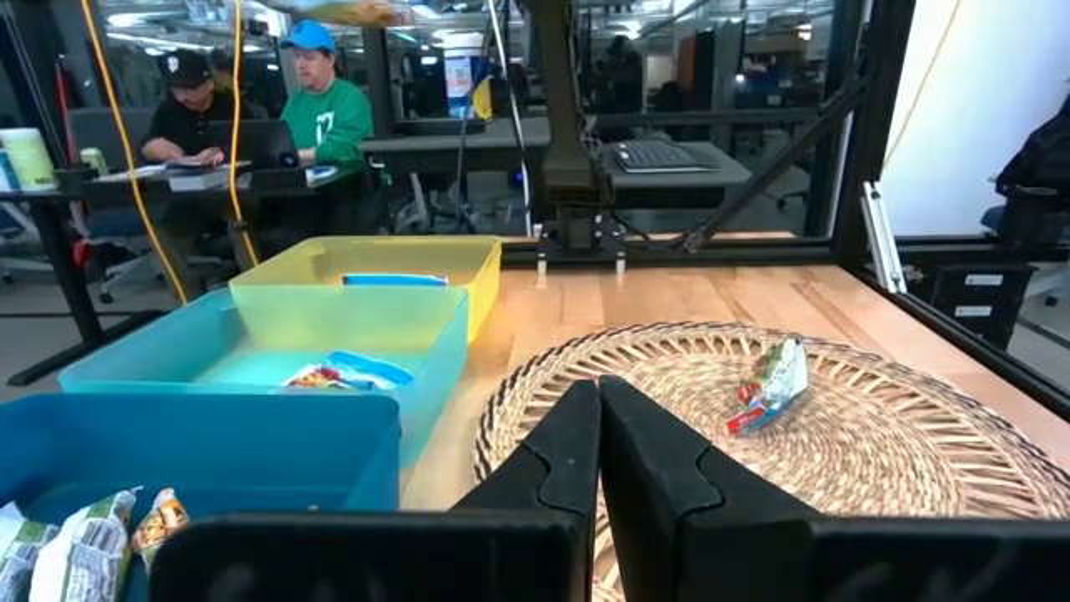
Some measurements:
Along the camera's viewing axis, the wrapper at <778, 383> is 407 mm out.
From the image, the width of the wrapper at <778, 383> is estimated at 34 mm.
